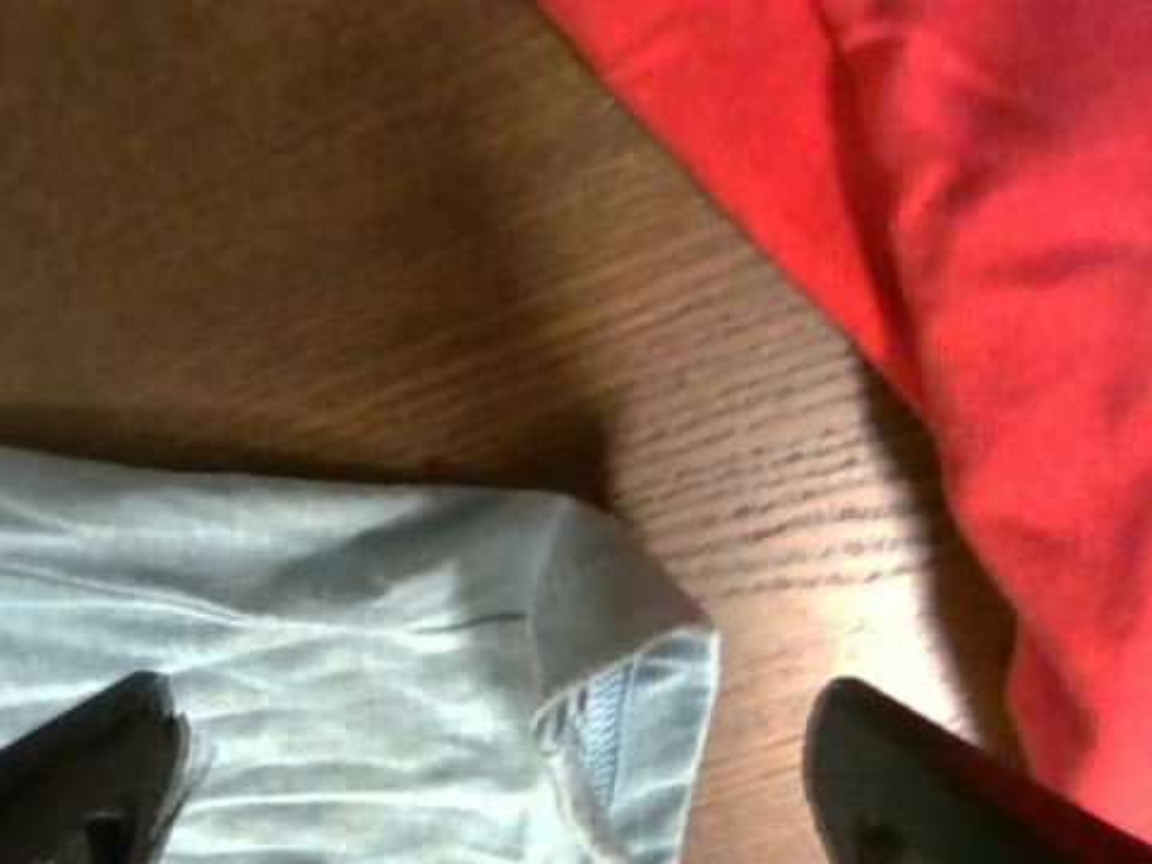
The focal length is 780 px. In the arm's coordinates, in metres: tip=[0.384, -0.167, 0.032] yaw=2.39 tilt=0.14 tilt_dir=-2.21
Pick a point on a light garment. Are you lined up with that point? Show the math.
Light garment: pixel (433, 649)
Going straight down, the gripper lands at: (496, 569)
Error right in the image ≈ -0.011 m
Error up in the image ≈ -0.016 m
Image right, in the arm's axes = (cos(yaw), sin(yaw)) = (cos(2.39), sin(2.39)) = (-0.731, 0.683)
Image up, in the arm's axes = (-sin(yaw), cos(yaw)) = (-0.683, -0.731)
Move = error right * image right + error up * image up = -0.011 * (-0.731, 0.683) + (-0.016) * (-0.683, -0.731) = (0.019, 0.004) m
Goal = tip + move = (0.384, -0.167) + (0.019, 0.004) = (0.403, -0.163) m
Distance to move = sqrt(0.019^2 + 0.004^2) = 0.019 m
Lined up (within 0.02 m)? 0.019 < 0.02, so yes
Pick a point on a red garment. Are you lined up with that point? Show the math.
Red garment: pixel (987, 159)
Going straight down, the gripper lands at: (496, 569)
Error right in the image ≈ 0.062 m
Error up in the image ≈ 0.066 m
Image right, in the arm's axes = (cos(yaw), sin(yaw)) = (cos(2.39), sin(2.39)) = (-0.731, 0.683)
Image up, in the arm's axes = (-sin(yaw), cos(yaw)) = (-0.683, -0.731)
Move = error right * image right + error up * image up = 0.062 * (-0.731, 0.683) + 0.066 * (-0.683, -0.731) = (-0.090, -0.006) m
Goal = tip + move = (0.384, -0.167) + (-0.090, -0.006) = (0.294, -0.173) m
Distance to move = sqrt((-0.090)^2 + (-0.006)^2) = 0.090 m
Lined up (within 0.02 m)? 0.090 >= 0.02, so no
